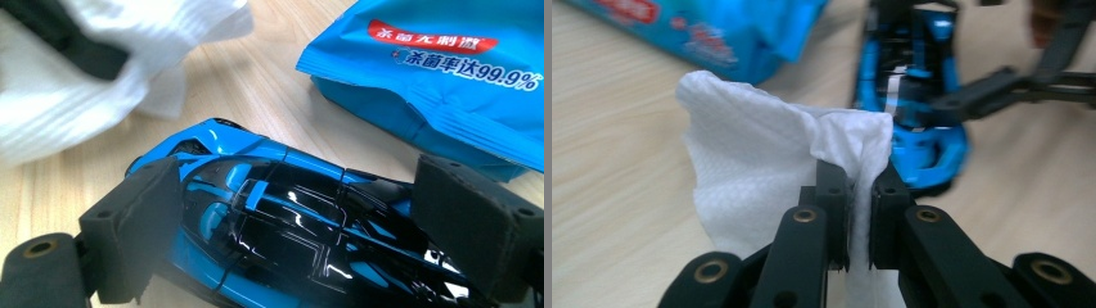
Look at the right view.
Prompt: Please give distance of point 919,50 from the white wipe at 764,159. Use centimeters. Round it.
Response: 12 cm

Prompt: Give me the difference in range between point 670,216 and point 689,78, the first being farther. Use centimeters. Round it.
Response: 4 cm

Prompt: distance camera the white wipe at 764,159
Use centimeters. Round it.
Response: 10 cm

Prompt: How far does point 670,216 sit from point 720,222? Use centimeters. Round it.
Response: 4 cm

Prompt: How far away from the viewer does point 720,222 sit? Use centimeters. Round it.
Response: 11 cm

